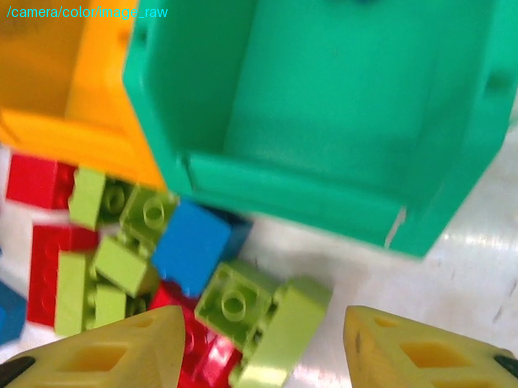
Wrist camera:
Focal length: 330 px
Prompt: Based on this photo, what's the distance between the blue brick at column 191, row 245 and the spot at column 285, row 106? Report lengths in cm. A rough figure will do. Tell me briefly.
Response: Straight line: 9 cm.

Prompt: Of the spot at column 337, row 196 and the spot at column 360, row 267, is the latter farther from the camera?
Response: Yes

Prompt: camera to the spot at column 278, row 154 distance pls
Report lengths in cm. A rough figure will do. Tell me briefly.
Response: Roughly 18 cm from the viewpoint.

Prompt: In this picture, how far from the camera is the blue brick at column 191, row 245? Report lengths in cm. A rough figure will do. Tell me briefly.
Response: 17 cm or so.

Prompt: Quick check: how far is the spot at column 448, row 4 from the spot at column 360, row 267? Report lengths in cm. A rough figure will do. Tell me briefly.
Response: approx 13 cm

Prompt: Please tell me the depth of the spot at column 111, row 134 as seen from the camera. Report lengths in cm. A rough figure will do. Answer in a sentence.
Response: The depth is 16 cm.

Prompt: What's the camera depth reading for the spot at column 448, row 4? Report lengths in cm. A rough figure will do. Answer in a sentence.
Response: It's about 16 cm away.

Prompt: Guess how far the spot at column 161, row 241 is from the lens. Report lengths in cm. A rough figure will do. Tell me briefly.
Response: Approximately 17 cm.

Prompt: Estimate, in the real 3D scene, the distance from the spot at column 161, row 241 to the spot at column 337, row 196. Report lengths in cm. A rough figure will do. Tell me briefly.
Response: Best guess: 9 cm.

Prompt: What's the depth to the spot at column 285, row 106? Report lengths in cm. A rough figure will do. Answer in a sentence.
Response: The spot at column 285, row 106 sits about 18 cm away.

